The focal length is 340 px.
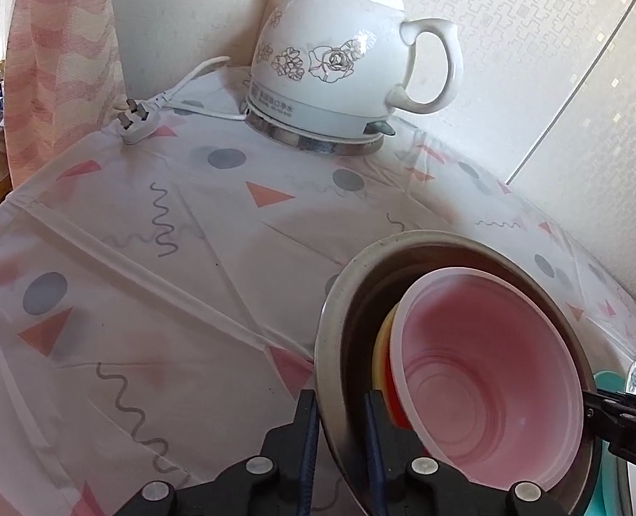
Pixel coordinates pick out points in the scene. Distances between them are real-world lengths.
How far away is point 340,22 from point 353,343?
24.2 centimetres

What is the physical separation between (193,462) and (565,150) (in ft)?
1.656

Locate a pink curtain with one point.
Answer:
(59, 37)

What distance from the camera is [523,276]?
0.184 m

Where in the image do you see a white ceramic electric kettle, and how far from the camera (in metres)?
(341, 58), 0.238 metres

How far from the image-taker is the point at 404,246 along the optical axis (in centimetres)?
16.7

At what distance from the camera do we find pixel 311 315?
0.186 metres

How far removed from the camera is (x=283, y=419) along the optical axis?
14.3cm

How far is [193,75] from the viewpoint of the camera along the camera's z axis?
267mm

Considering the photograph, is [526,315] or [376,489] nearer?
[376,489]

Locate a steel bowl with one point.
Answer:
(341, 323)

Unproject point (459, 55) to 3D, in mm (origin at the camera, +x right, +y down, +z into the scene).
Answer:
(109, -170, 223)

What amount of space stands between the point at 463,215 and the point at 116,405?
0.316 metres

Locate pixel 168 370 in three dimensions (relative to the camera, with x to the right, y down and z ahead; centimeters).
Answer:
(-7.2, 5.1, 14.3)

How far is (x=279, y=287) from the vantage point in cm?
19.3

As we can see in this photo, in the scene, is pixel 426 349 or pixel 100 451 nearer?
pixel 100 451

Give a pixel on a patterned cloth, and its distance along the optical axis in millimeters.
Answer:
(149, 268), 177 millimeters

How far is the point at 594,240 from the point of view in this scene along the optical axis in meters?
0.401

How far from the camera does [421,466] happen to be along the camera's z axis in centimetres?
6.8

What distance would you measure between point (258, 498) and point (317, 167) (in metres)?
0.257

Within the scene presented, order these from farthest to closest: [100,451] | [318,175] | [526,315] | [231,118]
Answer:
[231,118]
[318,175]
[526,315]
[100,451]
